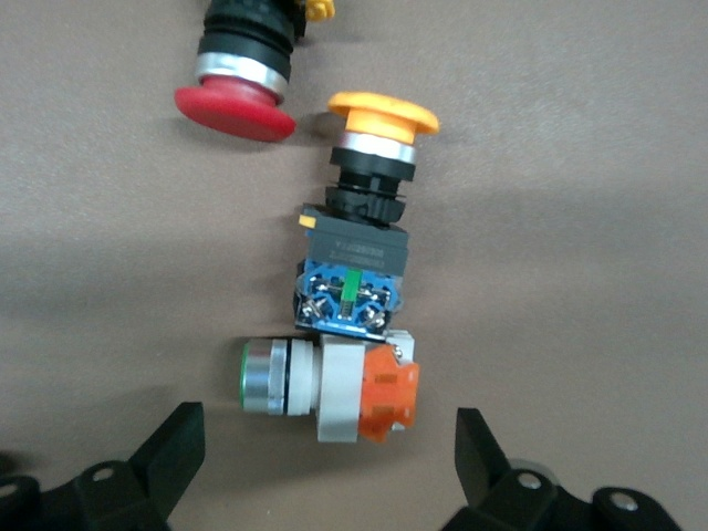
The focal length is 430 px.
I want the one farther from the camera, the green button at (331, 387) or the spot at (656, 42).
The spot at (656, 42)
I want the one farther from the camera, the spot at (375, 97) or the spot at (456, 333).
The spot at (456, 333)
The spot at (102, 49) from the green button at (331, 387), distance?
Approx. 14.1 centimeters
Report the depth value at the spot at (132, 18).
Approx. 14.6 centimeters
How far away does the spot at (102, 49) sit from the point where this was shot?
Approx. 14.7 centimeters
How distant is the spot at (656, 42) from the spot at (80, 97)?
Approx. 22.1 centimeters
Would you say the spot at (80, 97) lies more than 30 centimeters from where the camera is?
No
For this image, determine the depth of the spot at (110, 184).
Approx. 15.4 centimeters
